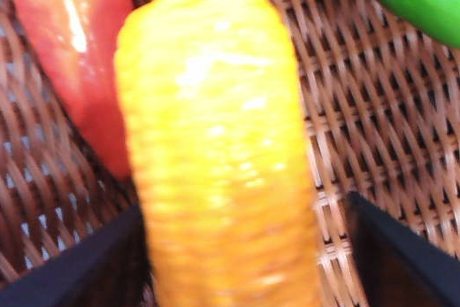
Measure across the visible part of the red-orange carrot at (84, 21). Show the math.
Physical size ≈ 3.0 cm
Edges: (30, 42), (131, 5)
Apparent size = √((131 − 30)² + (42 − 5)²) = 108 px
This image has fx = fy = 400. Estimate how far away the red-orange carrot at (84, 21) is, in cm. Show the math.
Distance = focal length × physical size ÷ apparent size = 400 × 3.0 ÷ 108 = 11.1 cm
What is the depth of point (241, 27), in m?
0.093
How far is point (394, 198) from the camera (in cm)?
13.9
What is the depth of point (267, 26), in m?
0.097
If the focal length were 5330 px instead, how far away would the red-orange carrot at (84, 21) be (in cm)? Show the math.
Distance = focal length × physical size ÷ apparent size = 5330 × 3.0 ÷ 108 = 148.1 cm
